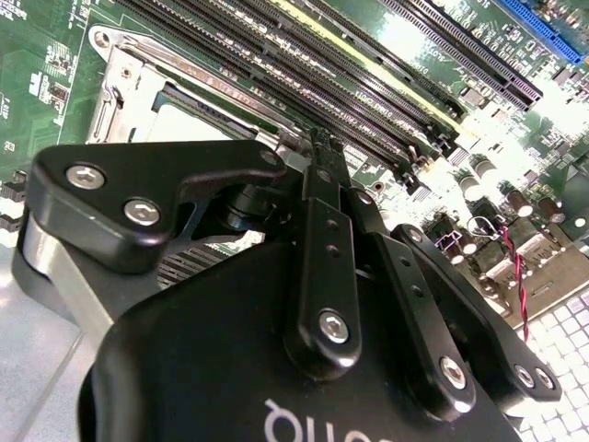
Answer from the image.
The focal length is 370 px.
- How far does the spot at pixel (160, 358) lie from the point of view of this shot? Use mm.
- Roughly 55 mm.
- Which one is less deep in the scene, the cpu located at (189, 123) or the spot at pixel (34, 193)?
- That would be the spot at pixel (34, 193).
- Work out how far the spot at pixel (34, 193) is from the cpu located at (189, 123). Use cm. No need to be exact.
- That's roughly 8 cm.
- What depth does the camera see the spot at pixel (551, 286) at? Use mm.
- 163 mm from the camera.
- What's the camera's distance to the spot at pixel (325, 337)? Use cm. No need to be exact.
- It's roughly 7 cm from the lens.
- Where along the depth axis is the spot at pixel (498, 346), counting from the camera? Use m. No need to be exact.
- The depth is 0.09 m.
